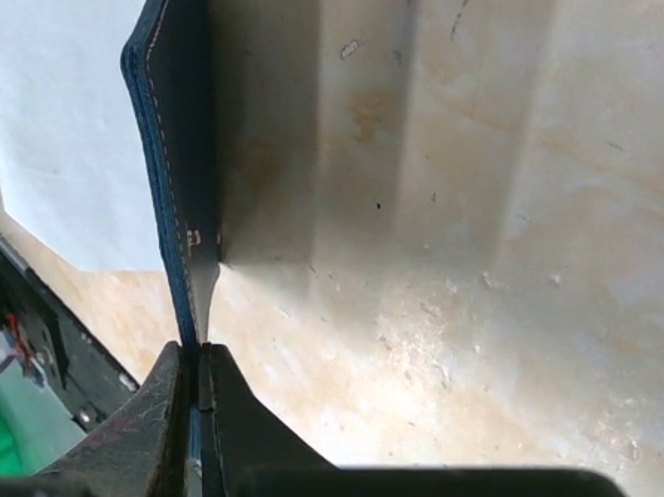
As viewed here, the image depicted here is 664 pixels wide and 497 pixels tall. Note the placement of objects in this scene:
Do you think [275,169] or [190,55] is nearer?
[190,55]

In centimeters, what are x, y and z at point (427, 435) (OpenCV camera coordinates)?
(2.5, 5.1, 18.1)

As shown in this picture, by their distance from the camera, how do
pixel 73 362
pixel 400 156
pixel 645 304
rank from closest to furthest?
pixel 645 304, pixel 400 156, pixel 73 362

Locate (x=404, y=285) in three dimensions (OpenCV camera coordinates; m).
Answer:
(0.017, 0.009, 0.163)

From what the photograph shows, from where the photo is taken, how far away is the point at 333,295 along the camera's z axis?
0.606 feet

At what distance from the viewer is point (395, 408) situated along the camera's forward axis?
186mm

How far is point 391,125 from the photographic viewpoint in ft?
0.477

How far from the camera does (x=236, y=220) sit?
0.669 feet

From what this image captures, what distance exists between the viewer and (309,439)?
22.8cm

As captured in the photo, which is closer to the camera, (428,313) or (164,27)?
(164,27)

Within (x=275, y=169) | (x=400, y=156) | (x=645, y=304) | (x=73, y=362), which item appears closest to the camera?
(x=645, y=304)

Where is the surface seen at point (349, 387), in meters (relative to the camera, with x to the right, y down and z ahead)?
(0.005, 0.042, 0.197)

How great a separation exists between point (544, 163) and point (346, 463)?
0.130 meters

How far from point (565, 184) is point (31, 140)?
0.145 m

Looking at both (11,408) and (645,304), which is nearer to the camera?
(645,304)

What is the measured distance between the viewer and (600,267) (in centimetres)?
12.6

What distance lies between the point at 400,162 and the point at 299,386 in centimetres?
9.9

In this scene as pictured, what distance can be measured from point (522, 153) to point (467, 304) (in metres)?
0.039

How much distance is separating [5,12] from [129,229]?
2.82 inches

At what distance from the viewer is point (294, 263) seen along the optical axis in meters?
0.191

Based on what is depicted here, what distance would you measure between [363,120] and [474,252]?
0.038m

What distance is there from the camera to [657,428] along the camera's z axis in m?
0.131

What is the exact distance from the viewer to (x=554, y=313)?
0.137 m
